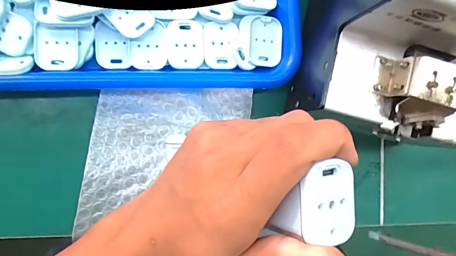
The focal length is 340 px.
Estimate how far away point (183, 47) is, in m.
0.269
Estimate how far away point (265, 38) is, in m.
0.275
